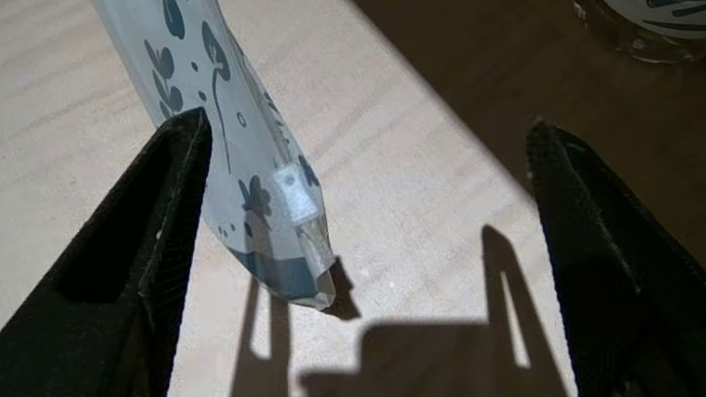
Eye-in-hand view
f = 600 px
the spot at (153, 328) depth value - 8.0 cm
line length the spot at (705, 74) to the spot at (586, 329) - 17.2 cm
the spot at (153, 328) / the spot at (480, 83) distance - 17.4 cm
distance camera to the spot at (36, 205) - 21.6 cm
the spot at (480, 83) vs the spot at (586, 329) closest - the spot at (586, 329)
the spot at (0, 218) camera distance - 21.5 cm
